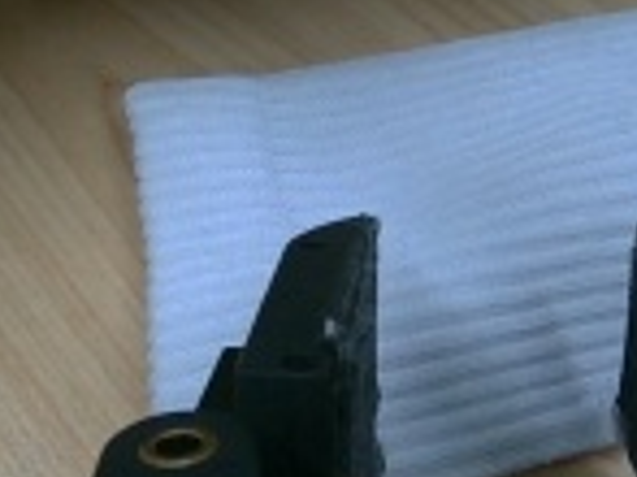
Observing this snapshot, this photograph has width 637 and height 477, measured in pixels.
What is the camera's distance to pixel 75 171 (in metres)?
0.151

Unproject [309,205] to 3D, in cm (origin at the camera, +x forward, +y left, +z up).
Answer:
(14.1, 0.1, 0.5)

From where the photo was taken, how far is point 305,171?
145 mm

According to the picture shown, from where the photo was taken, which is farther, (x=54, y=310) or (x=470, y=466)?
(x=54, y=310)

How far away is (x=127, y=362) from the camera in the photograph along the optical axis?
0.433 feet

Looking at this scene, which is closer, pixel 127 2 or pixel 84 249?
pixel 84 249

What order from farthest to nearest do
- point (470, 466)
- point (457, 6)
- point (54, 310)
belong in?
point (457, 6), point (54, 310), point (470, 466)

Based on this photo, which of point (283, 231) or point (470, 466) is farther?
point (283, 231)

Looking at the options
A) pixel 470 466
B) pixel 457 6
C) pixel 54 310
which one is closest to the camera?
pixel 470 466

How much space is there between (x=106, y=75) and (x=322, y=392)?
0.104 m

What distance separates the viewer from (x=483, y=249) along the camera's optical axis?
13.3 centimetres

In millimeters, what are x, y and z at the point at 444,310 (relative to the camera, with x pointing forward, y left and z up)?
(129, -18, -10)

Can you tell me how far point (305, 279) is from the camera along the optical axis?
0.085 metres

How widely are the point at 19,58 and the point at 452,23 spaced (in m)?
0.073

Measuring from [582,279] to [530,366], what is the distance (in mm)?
15

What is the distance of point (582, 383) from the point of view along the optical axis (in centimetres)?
12.0

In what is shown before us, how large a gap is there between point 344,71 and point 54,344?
0.202 feet

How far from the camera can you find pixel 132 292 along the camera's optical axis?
13.8 centimetres

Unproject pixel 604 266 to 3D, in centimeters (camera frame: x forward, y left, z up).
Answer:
(12.8, -4.0, -0.4)

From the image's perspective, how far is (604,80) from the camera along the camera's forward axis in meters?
0.146

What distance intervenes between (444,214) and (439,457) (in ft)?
0.122

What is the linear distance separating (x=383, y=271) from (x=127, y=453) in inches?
2.72

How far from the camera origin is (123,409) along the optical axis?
12.8 cm
